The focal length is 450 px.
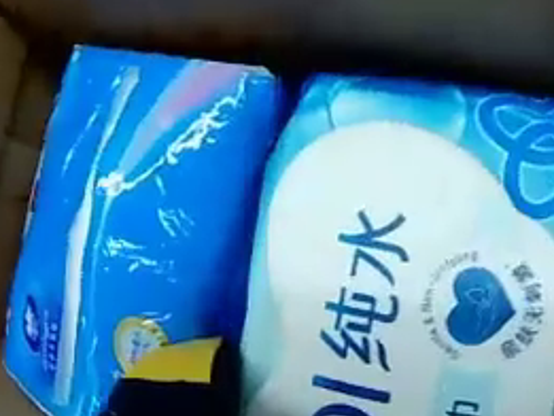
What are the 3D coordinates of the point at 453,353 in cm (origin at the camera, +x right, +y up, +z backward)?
(3.5, -3.2, -8.6)

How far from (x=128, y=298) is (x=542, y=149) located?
0.391 ft

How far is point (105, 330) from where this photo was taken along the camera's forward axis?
0.413ft

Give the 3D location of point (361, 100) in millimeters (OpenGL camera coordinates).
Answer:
(21, 27, -109)

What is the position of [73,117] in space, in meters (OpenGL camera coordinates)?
(-0.074, 0.028, -0.145)

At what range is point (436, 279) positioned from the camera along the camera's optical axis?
9.0cm

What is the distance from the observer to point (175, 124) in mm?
131

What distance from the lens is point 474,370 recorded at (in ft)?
0.28

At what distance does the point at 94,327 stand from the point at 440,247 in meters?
0.10

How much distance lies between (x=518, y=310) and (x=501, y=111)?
4.7 cm

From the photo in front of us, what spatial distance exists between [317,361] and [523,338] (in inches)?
1.77

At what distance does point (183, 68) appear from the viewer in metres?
0.13

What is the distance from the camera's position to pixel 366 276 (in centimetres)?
9.5

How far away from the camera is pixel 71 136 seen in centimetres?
14.4

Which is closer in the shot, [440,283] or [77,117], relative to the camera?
[440,283]

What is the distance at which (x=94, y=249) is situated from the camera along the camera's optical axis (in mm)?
130

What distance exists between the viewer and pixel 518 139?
92 mm
